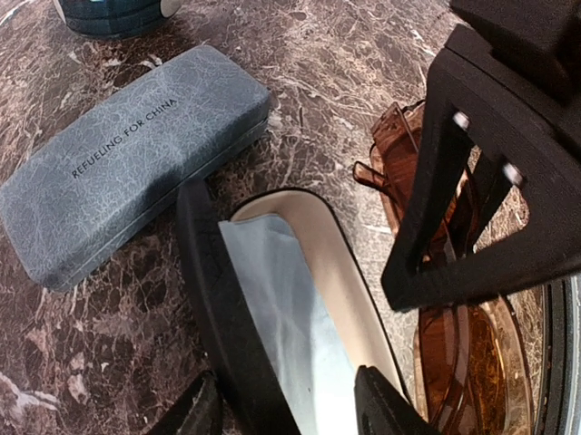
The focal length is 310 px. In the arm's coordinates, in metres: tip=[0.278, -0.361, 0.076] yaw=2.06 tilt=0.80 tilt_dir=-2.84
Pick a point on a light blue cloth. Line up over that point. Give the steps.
Light blue cloth: at (303, 344)
Spot straight below the gripper: (272, 369)
Gap right in the image: about 0.016 m
Gap up in the image: about 0.011 m
Image right, in the arm's axes = (cos(yaw), sin(yaw)) = (cos(2.06), sin(2.06)) = (-0.470, 0.883)
Image up, in the arm's axes = (-sin(yaw), cos(yaw)) = (-0.883, -0.470)
Move = gap right * image right + gap up * image up = 0.016 * (-0.470, 0.883) + 0.011 * (-0.883, -0.470) = (-0.017, 0.009) m
New position = tip + move = (0.278, -0.361) + (-0.017, 0.009) = (0.261, -0.352) m
Distance to move = sqrt((-0.017)^2 + 0.009^2) = 0.019 m
Already lined up (within 0.02 m)? 0.019 < 0.02, so yes
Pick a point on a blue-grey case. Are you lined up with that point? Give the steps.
Blue-grey case: at (107, 174)
Spot straight below the gripper: (272, 369)
Gap right in the image: about -0.082 m
Gap up in the image: about 0.084 m
Image right, in the arm's axes = (cos(yaw), sin(yaw)) = (cos(2.06), sin(2.06)) = (-0.470, 0.883)
Image up, in the arm's axes = (-sin(yaw), cos(yaw)) = (-0.883, -0.470)
Move = gap right * image right + gap up * image up = -0.082 * (-0.470, 0.883) + 0.084 * (-0.883, -0.470) = (-0.036, -0.112) m
New position = tip + move = (0.278, -0.361) + (-0.036, -0.112) = (0.242, -0.473) m
Distance to move = sqrt((-0.036)^2 + (-0.112)^2) = 0.118 m
Lined up (within 0.02 m)? 0.118 >= 0.02, so no
